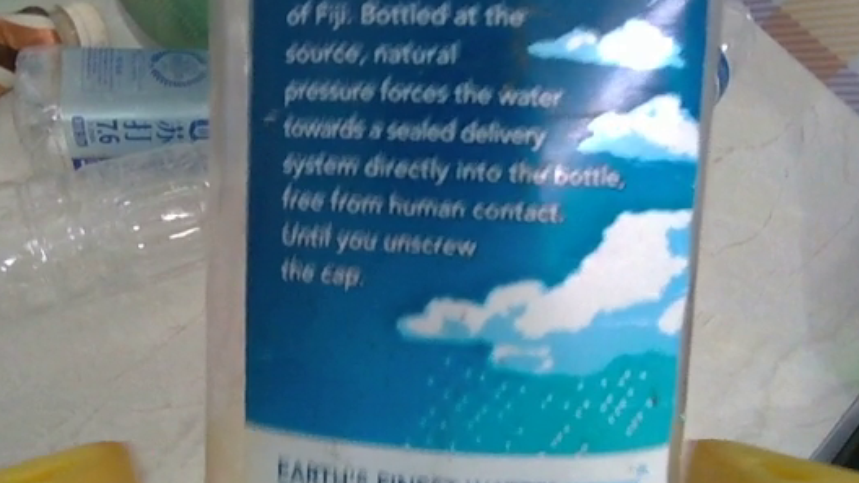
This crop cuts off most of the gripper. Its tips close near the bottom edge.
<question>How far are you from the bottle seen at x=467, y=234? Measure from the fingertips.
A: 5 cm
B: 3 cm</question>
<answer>A: 5 cm</answer>
